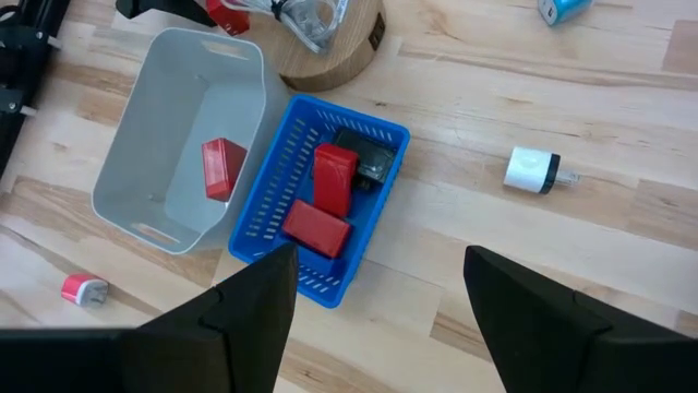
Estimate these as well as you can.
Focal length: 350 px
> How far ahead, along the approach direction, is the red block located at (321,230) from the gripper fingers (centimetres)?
19.8
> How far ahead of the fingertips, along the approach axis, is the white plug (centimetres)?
16.3
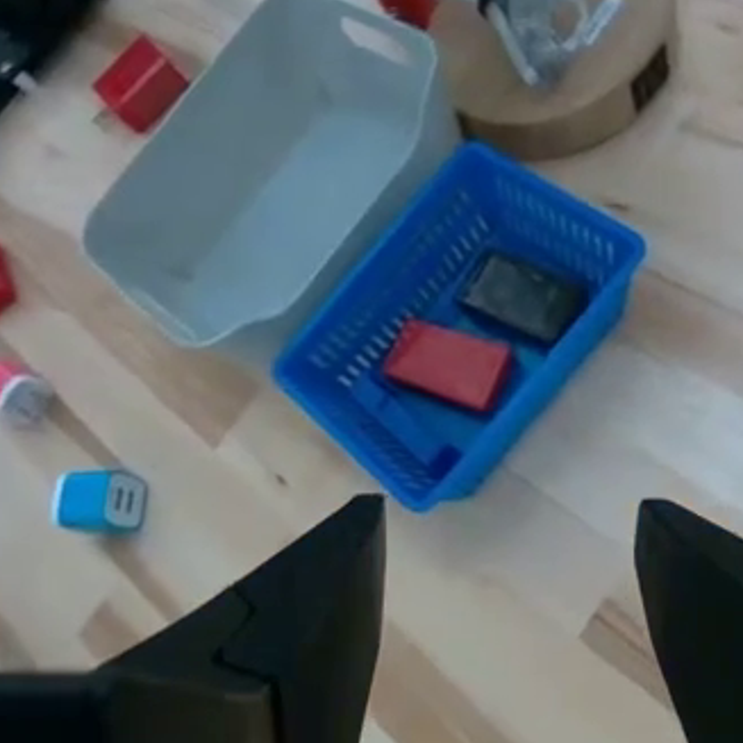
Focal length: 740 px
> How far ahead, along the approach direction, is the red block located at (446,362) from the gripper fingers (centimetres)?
25.8
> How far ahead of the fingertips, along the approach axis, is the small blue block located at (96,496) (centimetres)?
26.6
